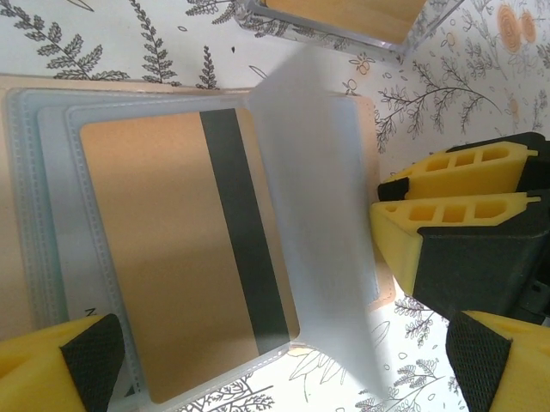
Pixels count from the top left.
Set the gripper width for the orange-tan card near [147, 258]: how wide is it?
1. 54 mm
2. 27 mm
1

